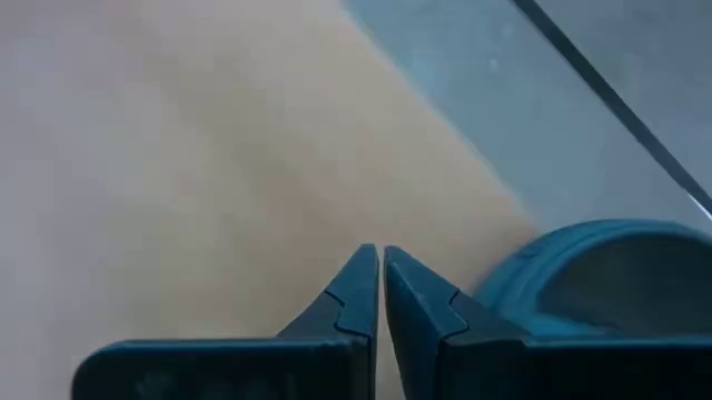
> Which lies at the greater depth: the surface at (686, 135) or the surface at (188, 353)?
The surface at (686, 135)
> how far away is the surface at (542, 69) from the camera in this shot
1.071 metres
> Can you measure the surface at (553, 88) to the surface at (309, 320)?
1.225 metres
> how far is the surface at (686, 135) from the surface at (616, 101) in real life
0.289 metres
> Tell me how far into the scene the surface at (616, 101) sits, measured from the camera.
1.125 metres
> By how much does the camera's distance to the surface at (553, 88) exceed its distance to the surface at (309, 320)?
1.008 metres
